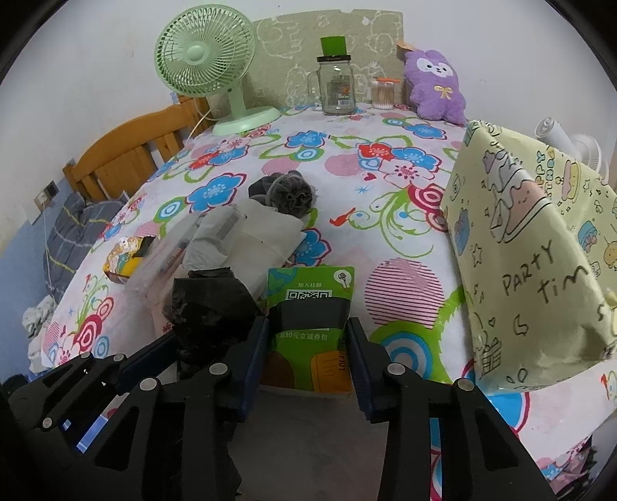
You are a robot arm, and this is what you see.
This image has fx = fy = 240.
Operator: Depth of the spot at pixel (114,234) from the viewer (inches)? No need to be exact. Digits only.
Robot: 11
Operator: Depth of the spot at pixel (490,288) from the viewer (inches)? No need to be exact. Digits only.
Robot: 4
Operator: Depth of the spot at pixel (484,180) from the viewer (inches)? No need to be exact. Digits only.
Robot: 4
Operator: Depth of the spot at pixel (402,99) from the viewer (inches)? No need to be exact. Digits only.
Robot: 19
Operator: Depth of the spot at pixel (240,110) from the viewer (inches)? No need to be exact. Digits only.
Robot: 18
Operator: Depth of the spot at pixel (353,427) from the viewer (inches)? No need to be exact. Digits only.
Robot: 4
